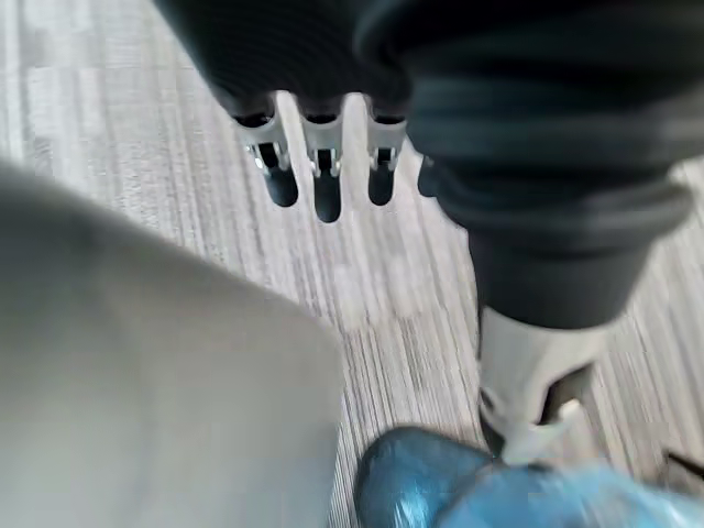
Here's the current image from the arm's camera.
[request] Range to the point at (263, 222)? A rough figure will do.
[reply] 53 centimeters.
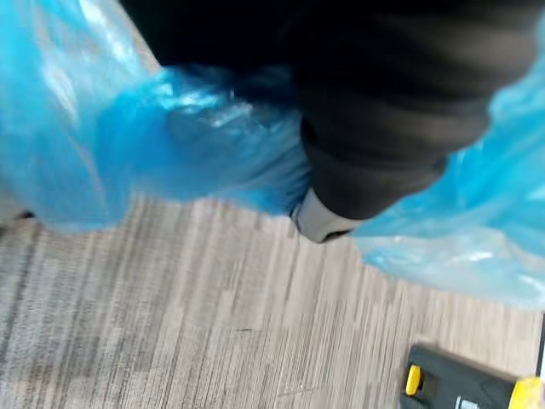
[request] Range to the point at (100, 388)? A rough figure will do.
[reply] 52 centimeters.
